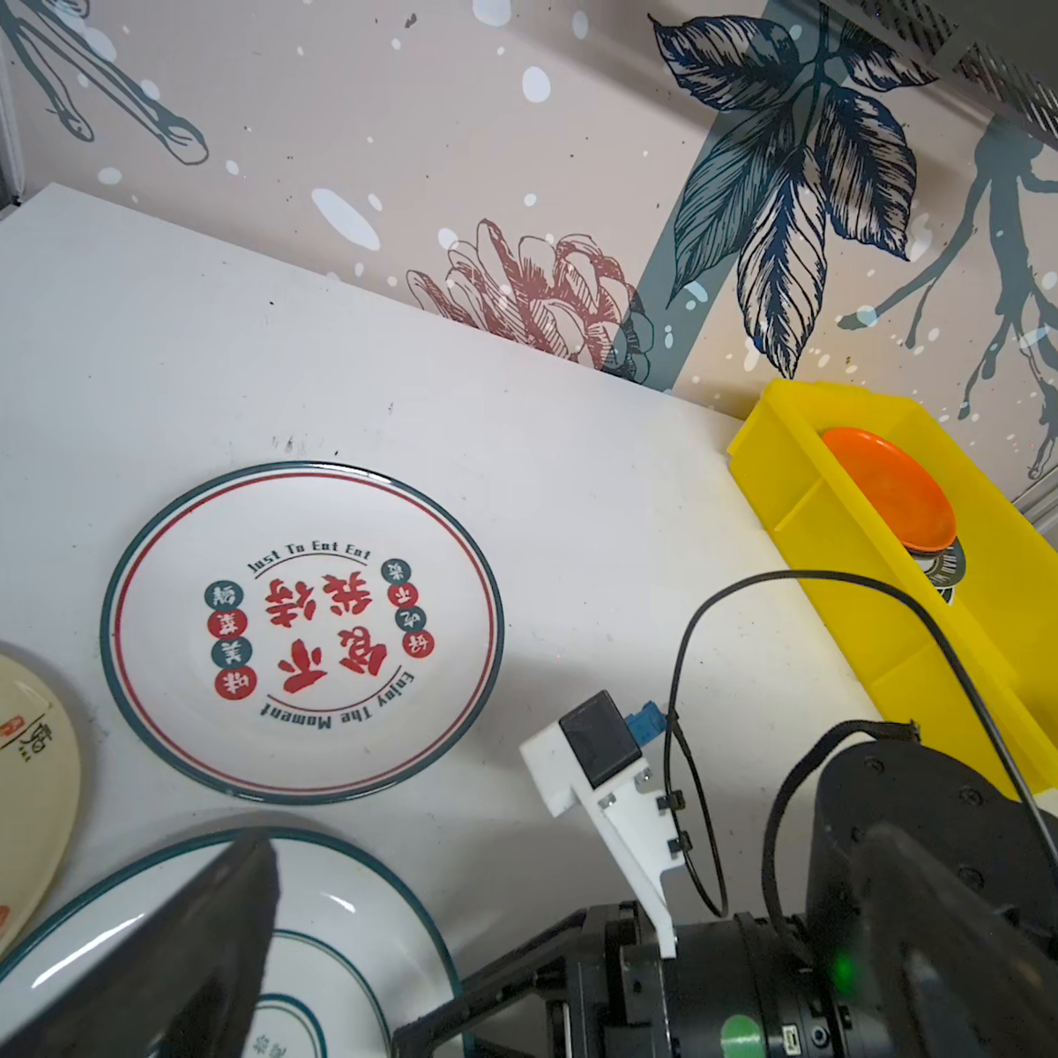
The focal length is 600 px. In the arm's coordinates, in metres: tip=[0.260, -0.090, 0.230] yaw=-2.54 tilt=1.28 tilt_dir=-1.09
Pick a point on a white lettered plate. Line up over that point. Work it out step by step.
White lettered plate: at (360, 972)
Going straight down, the gripper lands at: (344, 1043)
Gap right in the image ≈ 0.000 m
Gap up in the image ≈ 0.022 m
Image right, in the arm's axes = (cos(yaw), sin(yaw)) = (cos(-2.54), sin(-2.54)) = (-0.824, -0.566)
Image up, in the arm's axes = (-sin(yaw), cos(yaw)) = (0.566, -0.824)
Move = gap right × image right + gap up × image up = 0.000 × (-0.824, -0.566) + 0.022 × (0.566, -0.824) = (0.012, -0.018) m
Target = tip + move = (0.260, -0.090) + (0.012, -0.018) = (0.272, -0.108) m
Length of the move = √(0.012² + (-0.018)²) = 0.022 m
Lined up before the move (within 0.02 m)? 0.022 ≥ 0.02, so no
